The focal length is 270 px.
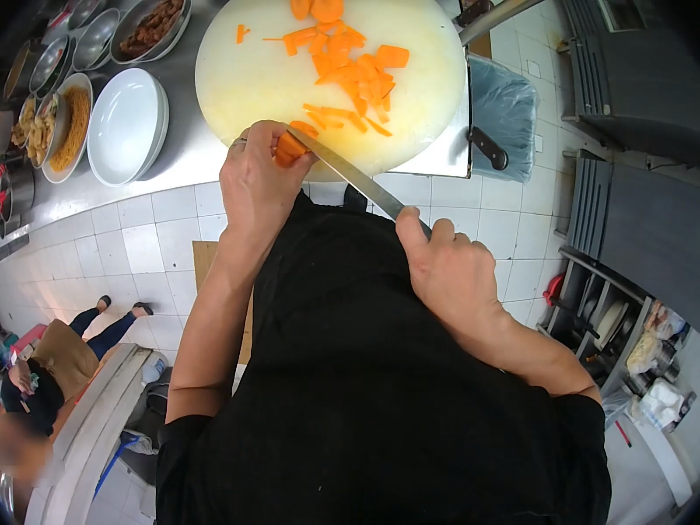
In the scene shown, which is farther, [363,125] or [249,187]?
[363,125]

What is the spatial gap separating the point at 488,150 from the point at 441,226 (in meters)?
0.197

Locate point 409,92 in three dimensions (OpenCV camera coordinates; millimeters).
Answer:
(76, -219, 289)

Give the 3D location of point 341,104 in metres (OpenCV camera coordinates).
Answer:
(-0.010, -0.198, 0.294)

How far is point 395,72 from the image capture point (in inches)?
10.95

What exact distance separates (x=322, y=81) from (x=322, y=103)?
0.032m

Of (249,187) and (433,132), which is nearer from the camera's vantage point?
(249,187)

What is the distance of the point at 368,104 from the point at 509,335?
310 mm

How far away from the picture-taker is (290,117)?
0.297m

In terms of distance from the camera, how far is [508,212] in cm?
128.0

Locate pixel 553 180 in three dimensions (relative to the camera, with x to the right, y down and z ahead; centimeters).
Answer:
(122.7, -51.8, 123.0)

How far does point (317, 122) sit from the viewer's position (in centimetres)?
30.0

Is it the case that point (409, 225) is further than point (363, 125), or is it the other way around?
point (363, 125)

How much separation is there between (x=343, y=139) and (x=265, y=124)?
10.7 centimetres

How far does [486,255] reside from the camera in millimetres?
235

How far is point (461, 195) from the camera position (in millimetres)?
1248

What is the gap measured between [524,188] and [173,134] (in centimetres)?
158.2

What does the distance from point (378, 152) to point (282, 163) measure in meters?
0.120

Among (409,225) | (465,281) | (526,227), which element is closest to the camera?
(465,281)

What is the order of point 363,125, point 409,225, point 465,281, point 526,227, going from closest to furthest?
point 465,281 → point 409,225 → point 363,125 → point 526,227

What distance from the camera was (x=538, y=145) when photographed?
1.149 m

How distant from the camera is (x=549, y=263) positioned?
1.373 meters

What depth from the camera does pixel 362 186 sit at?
0.943 ft
